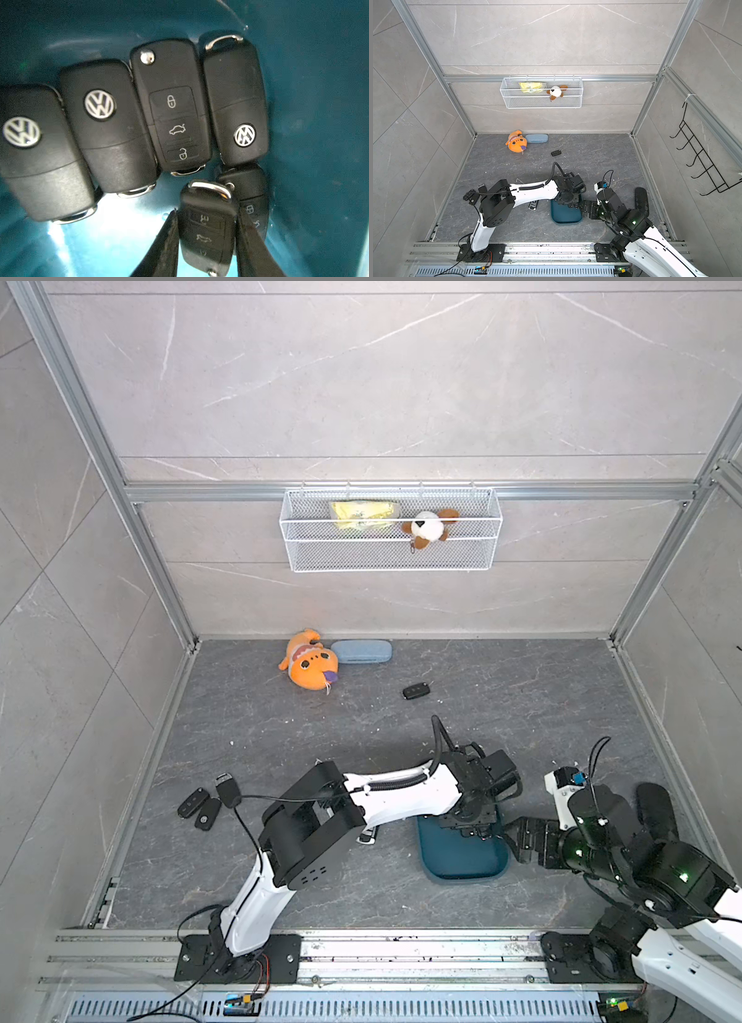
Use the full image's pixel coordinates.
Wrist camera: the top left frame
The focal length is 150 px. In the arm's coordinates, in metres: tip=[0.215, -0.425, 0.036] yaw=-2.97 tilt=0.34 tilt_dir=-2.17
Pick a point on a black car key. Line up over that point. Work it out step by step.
Black car key: pixel (206, 230)
Spot straight below the gripper: (207, 220)
Offset right in the image ≈ -0.004 m
Offset up in the image ≈ 0.006 m (measured parallel to the ground, though from here the point appears below the landing spot)
Image right, in the arm's axes = (cos(yaw), sin(yaw)) = (cos(-2.97), sin(-2.97)) = (-0.985, -0.171)
Image up, in the arm's axes = (-sin(yaw), cos(yaw)) = (0.171, -0.985)
Move = offset right × image right + offset up × image up = -0.004 × (-0.985, -0.171) + 0.006 × (0.171, -0.985) = (0.005, -0.005) m
New position = tip + move = (0.215, -0.425) + (0.005, -0.005) = (0.220, -0.430) m
Distance to move = √(0.005² + (-0.005)²) = 0.007 m
Lined up before the move (within 0.02 m)? 0.007 < 0.02, so yes
